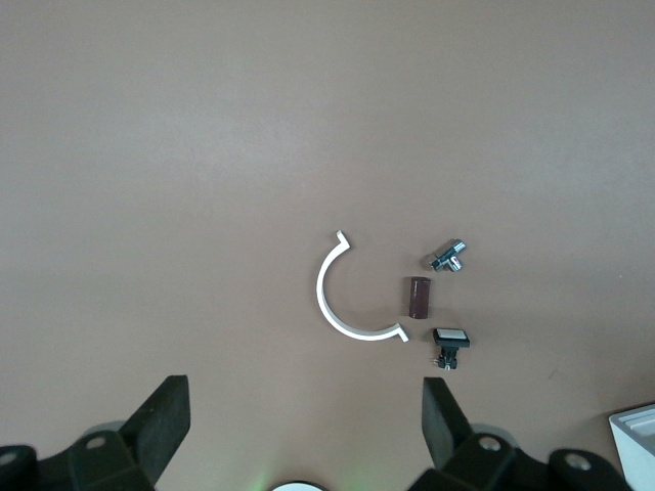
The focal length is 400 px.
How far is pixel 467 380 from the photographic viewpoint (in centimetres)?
64.0

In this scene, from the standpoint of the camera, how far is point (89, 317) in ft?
2.173

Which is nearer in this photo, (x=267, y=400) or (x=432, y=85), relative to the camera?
(x=432, y=85)

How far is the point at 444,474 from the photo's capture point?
0.288 ft

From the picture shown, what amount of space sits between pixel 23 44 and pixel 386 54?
1.829ft

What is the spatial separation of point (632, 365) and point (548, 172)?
33.9 centimetres

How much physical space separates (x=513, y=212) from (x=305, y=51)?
0.395 metres

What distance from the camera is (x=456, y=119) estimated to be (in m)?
0.588

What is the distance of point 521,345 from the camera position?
24.71 inches

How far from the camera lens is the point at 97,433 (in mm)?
110

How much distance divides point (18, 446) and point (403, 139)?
570 millimetres

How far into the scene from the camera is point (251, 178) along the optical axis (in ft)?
2.022

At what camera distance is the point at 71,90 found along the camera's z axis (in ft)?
2.014

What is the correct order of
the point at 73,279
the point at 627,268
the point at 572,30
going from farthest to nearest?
the point at 73,279, the point at 627,268, the point at 572,30

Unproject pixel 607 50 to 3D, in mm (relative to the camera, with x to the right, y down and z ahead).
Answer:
(397, -286, 564)

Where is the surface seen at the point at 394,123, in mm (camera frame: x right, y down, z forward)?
(96, -190, 594)

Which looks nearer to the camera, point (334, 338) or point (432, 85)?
point (432, 85)
